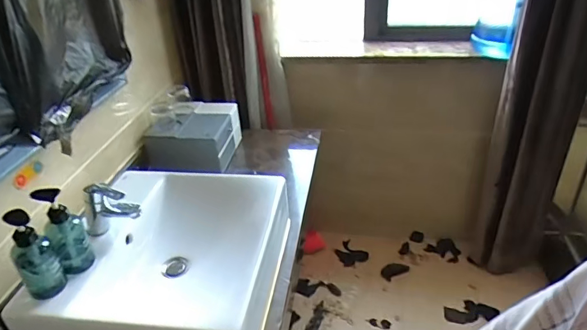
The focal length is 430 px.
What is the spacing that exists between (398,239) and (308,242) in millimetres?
484

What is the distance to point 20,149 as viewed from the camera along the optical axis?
0.853m

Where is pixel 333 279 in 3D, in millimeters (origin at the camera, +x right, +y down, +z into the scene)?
(165, 470, 1771)

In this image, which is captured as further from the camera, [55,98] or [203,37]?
[203,37]

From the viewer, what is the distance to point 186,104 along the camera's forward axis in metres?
1.412

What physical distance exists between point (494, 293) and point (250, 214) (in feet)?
3.961

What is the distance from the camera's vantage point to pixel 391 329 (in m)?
1.603

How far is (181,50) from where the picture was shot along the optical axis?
1.634m

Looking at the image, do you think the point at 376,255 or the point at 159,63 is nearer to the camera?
the point at 159,63

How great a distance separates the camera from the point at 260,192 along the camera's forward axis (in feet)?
3.443

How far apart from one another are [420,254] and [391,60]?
0.850 metres

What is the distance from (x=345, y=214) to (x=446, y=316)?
58.1 cm

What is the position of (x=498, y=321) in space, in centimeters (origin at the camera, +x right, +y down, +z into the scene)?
(16.4, 12.5, 34.4)

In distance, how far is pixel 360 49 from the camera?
5.396ft

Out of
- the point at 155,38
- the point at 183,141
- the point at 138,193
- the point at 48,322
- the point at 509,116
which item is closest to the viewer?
the point at 48,322

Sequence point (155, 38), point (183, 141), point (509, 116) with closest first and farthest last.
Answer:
point (183, 141) → point (155, 38) → point (509, 116)

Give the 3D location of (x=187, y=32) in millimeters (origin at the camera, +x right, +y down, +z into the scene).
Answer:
(-401, -498, 1622)

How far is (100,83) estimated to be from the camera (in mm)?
1071

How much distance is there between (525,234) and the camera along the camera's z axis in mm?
1850

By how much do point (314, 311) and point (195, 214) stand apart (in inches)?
33.63

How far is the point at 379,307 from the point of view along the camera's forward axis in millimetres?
1665

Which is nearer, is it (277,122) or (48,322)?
(48,322)

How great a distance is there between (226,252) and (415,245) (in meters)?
1.145
